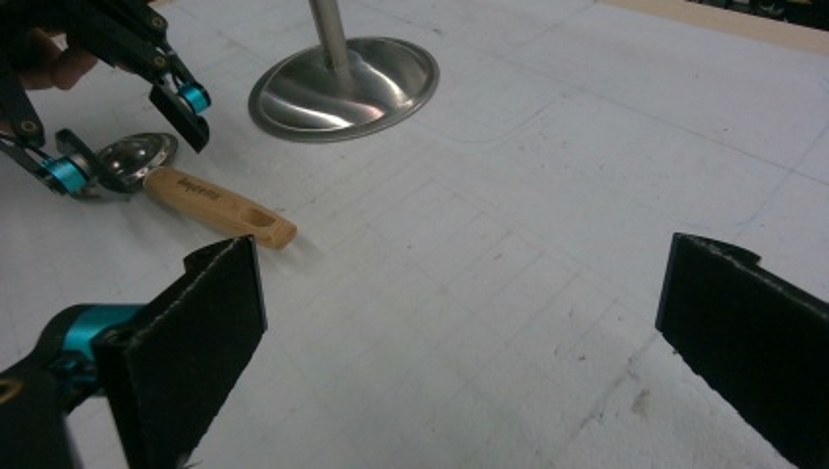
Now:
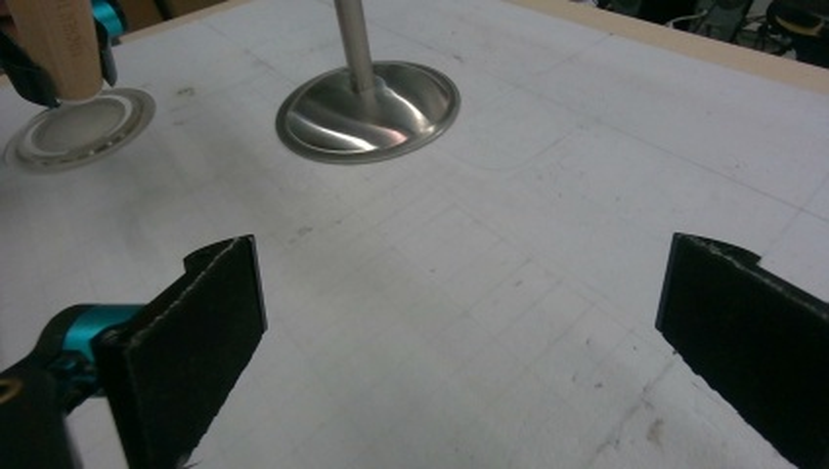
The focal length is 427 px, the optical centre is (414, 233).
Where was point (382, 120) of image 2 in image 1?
[358, 95]
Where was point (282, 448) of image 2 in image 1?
[251, 435]
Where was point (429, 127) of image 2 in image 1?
[407, 102]
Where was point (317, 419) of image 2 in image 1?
[288, 403]
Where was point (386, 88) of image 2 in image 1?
[362, 63]
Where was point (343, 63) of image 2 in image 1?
[316, 40]
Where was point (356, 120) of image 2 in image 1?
[331, 97]
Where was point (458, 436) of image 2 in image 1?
[435, 416]
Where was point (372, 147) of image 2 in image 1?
[347, 124]
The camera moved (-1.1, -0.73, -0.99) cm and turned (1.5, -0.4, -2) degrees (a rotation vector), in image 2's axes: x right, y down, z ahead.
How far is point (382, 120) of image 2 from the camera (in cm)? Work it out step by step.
Same point in image 1: (358, 95)
Lens distortion: small
Without the rotation = (358, 95) rotated by (-1.5, 0.4, 2) degrees = (366, 106)
Parallax in x = 366 - 382 = -16 px
Pixels from centre = 366 - 414 = -48 px
Depth = (focal length × move right - pixels from centre × move ahead) / parallax = (427 × (-1.1) - (-48) × (-0.99)) / (-16) = (-469.7 - 47.52) / (-16) = -517.22 / (-16) = 32.3 cm
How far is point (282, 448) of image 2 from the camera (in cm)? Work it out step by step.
Same point in image 1: (251, 435)
Lens distortion: small
Without the rotation = (251, 435) rotated by (-1.5, 0.4, 2) degrees = (245, 442)
Parallax in x = 245 - 282 = -37 px
Pixels from centre = 245 - 414 = -169 px
Depth = (focal length × move right - pixels from centre × move ahead) / parallax = (427 × (-1.1) - (-169) × (-0.99)) / (-37) = (-469.7 - 167.31) / (-37) = -637.01 / (-37) = 17.2 cm
